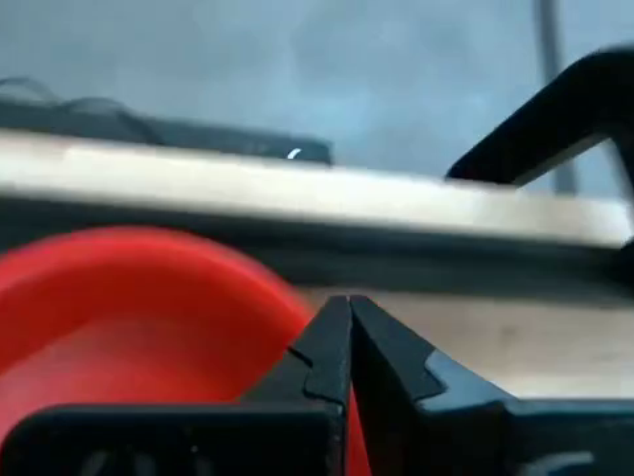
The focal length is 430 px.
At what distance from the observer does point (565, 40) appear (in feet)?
4.065

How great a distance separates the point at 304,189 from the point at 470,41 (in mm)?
1237

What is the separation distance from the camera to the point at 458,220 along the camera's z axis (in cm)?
15.5

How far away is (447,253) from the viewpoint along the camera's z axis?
0.501 ft

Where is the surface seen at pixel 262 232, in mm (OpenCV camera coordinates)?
(-19, -2, 145)

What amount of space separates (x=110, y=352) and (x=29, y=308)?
0.026m

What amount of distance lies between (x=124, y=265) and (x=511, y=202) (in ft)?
0.455

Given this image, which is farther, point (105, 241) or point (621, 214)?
point (621, 214)

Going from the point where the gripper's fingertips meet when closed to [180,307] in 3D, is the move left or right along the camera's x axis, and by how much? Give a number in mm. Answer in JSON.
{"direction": "left", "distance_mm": 52}

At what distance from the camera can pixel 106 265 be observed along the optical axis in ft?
0.408

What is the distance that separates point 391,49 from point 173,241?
1147 millimetres

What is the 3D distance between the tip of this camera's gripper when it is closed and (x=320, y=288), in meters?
0.041

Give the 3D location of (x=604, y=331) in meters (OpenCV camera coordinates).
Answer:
(0.112, 0.036, 0.166)

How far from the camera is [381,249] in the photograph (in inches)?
5.93

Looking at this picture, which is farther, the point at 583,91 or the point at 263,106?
the point at 263,106

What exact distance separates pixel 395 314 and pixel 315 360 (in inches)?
3.50

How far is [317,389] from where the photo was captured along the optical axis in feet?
0.198

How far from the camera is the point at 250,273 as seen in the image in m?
0.127

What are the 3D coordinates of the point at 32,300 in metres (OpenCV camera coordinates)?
(-0.082, 0.018, 0.121)

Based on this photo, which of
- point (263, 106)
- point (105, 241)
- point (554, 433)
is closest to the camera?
point (554, 433)

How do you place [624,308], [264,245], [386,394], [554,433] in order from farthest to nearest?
[624,308] > [264,245] > [386,394] > [554,433]

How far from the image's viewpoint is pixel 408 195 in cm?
15.9

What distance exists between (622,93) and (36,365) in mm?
214

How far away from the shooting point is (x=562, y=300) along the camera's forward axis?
0.531 feet

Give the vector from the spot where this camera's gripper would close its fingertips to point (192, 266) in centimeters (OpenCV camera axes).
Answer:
(-4.6, -1.0, 1.6)

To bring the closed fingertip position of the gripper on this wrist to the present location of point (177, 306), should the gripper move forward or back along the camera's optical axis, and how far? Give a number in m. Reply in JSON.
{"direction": "forward", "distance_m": 0.023}

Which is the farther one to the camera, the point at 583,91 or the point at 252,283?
the point at 583,91
